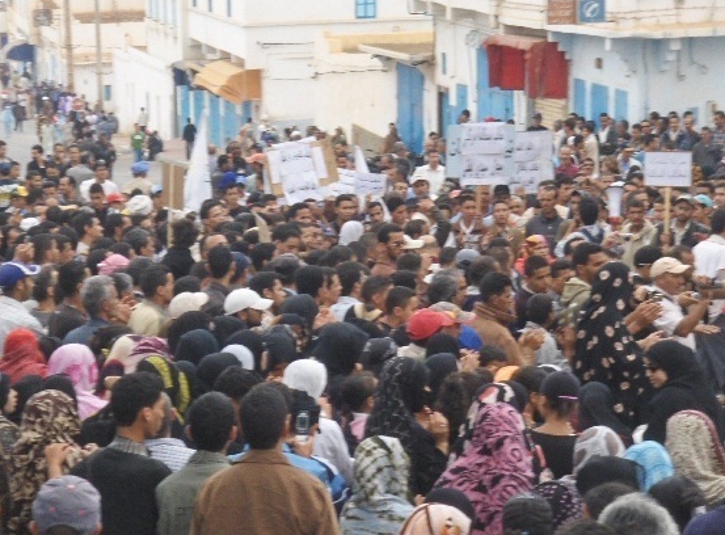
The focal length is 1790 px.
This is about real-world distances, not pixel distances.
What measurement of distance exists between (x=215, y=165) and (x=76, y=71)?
120 feet

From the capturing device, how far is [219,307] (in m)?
10.6

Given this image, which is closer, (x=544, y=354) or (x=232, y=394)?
(x=232, y=394)

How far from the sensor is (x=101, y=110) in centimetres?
5016

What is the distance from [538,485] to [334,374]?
252 centimetres

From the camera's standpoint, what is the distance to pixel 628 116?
27.5 meters

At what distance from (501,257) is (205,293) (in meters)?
2.11

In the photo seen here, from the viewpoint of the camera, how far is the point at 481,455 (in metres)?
6.48

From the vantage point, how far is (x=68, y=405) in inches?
277

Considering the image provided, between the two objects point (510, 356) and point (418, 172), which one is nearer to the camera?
point (510, 356)

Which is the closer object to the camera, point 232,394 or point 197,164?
point 232,394

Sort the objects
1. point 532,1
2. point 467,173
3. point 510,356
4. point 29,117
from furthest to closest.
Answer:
point 29,117, point 532,1, point 467,173, point 510,356

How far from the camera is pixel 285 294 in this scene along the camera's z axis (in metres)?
11.1

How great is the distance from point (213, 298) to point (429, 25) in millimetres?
36719

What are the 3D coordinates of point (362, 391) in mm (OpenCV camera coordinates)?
(0, 546, 7909)

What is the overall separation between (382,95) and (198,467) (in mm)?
34031

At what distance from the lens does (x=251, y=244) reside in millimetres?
13623

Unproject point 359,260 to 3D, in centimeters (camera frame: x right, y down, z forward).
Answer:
(-2, -5, 1295)

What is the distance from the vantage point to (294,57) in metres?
45.5

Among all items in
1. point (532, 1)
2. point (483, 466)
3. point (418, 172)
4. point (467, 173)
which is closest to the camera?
point (483, 466)

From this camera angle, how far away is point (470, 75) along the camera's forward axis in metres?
34.6

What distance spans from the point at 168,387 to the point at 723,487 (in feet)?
7.84

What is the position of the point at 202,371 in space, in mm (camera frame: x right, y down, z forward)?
(-721, 470, 8095)
